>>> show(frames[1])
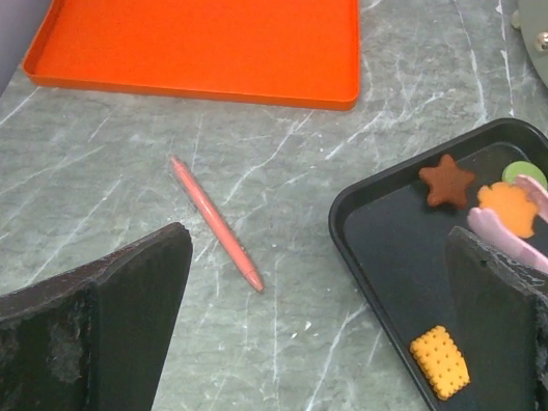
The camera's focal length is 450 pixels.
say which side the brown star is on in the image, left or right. right
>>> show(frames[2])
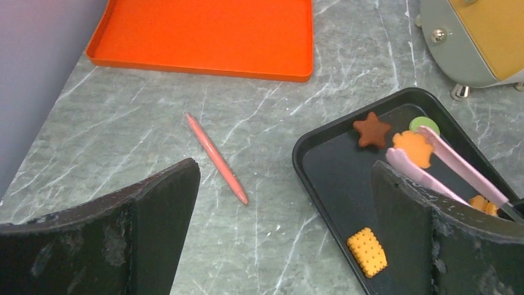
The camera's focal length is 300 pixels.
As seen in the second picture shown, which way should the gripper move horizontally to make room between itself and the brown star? left
